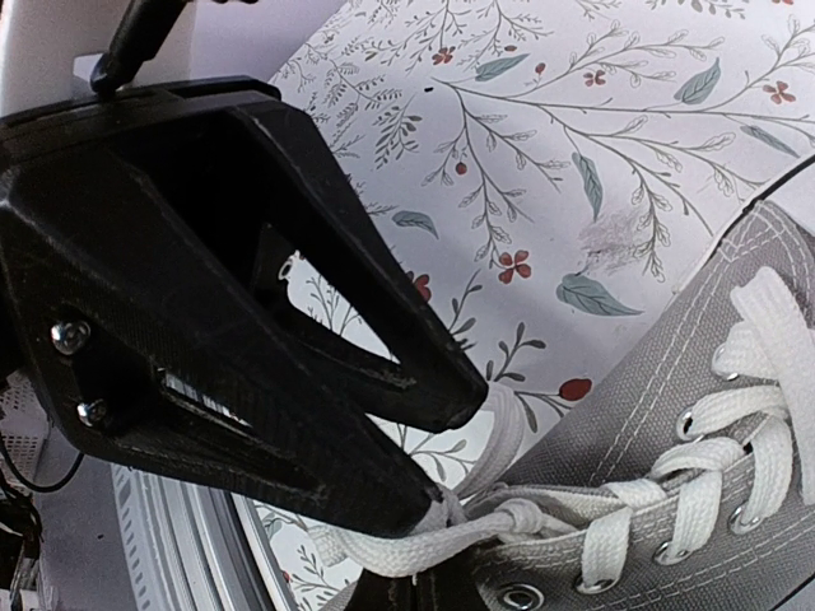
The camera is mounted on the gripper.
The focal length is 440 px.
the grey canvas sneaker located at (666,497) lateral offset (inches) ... 1.7 to the right
